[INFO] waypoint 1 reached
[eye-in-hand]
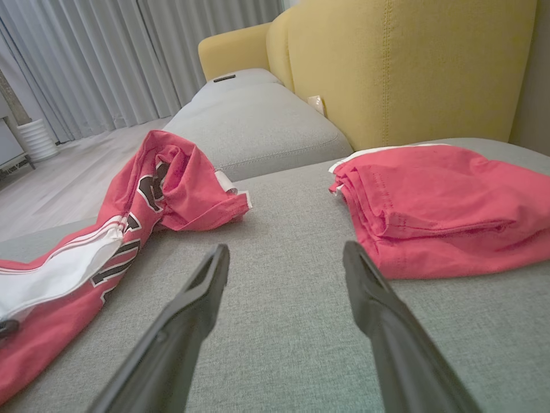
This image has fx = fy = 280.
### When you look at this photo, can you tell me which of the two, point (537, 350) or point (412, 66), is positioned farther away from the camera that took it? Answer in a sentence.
That would be point (412, 66).

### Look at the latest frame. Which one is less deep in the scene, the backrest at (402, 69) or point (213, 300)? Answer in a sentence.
That would be point (213, 300).

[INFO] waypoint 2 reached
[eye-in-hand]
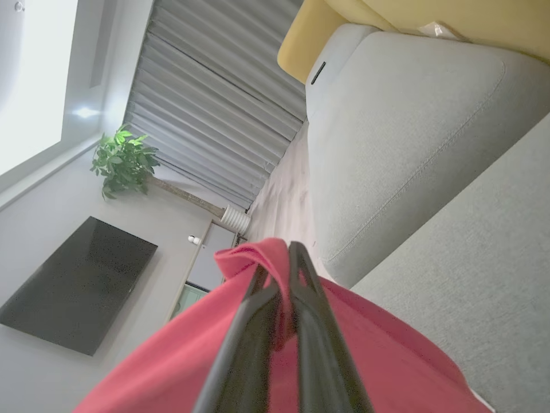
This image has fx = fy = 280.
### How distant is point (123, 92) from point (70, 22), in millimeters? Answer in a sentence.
I get 1095 mm.

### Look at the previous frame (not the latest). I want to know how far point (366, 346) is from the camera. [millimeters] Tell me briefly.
Around 159 mm.

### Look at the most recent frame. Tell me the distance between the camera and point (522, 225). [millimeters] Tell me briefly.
Roughly 257 mm.

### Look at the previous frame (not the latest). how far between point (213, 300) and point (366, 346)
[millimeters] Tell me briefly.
Looks like 117 mm.

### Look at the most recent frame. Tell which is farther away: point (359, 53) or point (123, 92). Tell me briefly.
Point (123, 92), by depth.

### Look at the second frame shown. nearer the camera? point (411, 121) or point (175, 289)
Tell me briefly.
Point (411, 121), it seems.

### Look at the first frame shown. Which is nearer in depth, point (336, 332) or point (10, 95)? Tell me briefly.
Closer: point (336, 332)

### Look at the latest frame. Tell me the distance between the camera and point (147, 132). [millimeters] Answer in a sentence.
Point (147, 132) sits about 4005 mm away.

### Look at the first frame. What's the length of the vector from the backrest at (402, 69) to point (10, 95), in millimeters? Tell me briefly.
About 3636 mm.

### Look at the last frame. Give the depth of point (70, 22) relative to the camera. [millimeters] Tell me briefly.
Roughly 2622 mm from the viewpoint.

